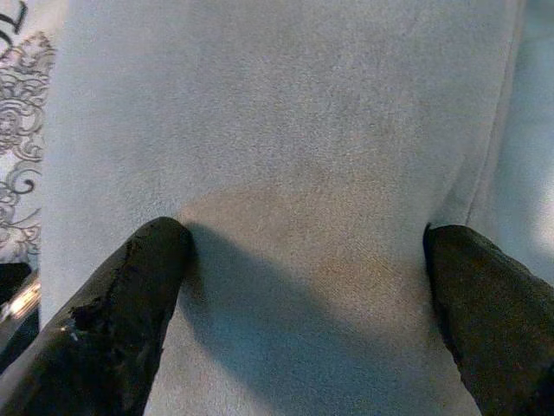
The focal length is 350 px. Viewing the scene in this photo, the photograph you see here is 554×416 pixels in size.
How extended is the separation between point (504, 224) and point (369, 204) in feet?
0.161

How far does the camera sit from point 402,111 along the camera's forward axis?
0.090 metres

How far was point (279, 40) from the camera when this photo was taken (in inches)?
3.83

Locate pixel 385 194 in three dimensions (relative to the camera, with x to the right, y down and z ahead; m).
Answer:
(0.028, -0.003, 0.091)

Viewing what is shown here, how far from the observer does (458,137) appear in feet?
0.308

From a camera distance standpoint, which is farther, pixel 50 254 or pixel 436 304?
pixel 50 254

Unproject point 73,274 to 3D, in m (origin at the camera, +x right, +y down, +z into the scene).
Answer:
(-0.070, 0.024, 0.121)

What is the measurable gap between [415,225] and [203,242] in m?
0.059

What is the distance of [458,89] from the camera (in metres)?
0.092

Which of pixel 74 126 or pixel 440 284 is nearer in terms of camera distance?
pixel 440 284

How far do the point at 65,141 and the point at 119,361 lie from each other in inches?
3.88

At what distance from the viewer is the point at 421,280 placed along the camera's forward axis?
90mm

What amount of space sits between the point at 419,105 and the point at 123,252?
8.0 cm

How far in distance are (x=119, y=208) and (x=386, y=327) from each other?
0.290 ft

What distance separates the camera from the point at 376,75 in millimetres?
91

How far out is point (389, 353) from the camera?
8.8cm

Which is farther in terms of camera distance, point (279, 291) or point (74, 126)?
point (74, 126)

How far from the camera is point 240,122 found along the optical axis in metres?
0.099

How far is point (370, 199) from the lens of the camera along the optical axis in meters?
0.091

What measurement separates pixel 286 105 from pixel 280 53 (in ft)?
0.050

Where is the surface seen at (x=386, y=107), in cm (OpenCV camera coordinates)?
(2.8, -2.5, 9.0)
